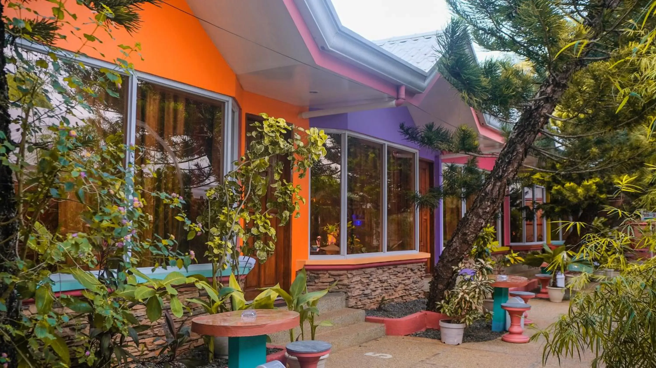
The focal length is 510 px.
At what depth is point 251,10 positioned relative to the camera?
526cm

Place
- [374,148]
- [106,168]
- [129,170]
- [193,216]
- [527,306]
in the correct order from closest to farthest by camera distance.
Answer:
[106,168], [129,170], [193,216], [527,306], [374,148]

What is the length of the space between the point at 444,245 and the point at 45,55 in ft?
29.7

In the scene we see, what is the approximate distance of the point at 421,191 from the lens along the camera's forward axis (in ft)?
34.2

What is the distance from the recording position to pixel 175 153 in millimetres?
5191

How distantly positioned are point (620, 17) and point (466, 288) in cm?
366

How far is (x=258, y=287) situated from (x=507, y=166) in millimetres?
3661

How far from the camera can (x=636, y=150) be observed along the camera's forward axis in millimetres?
7449

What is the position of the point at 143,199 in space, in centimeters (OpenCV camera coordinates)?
(-141, 12, 389)

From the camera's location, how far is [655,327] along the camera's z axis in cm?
274

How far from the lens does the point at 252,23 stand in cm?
538

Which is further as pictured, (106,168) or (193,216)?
(193,216)

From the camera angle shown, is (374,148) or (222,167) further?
(374,148)

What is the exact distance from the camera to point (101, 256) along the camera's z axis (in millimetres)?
3688

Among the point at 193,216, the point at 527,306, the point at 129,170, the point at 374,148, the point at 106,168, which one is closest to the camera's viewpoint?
the point at 106,168

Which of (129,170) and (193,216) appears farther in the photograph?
(193,216)

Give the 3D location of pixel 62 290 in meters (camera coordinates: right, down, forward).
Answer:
(-2.06, 0.83, 3.96)

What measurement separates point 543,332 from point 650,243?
907mm

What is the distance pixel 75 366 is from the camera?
392cm

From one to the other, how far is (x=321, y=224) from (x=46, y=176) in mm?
5022

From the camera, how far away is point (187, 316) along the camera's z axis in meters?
5.06

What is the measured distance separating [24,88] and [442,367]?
174 inches

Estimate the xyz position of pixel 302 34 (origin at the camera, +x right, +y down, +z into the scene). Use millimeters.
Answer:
(-266, -1575, 5375)
